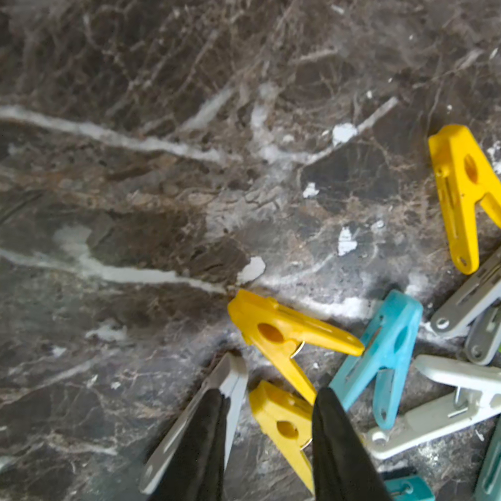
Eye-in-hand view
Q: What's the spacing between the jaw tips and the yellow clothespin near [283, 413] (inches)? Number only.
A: 1.5
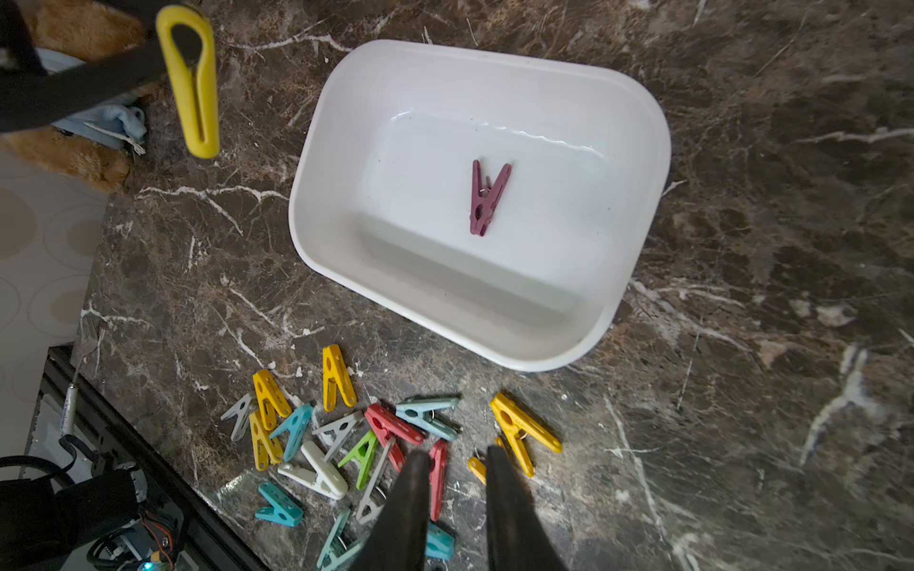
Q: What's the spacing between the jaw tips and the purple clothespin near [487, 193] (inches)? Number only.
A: 7.9
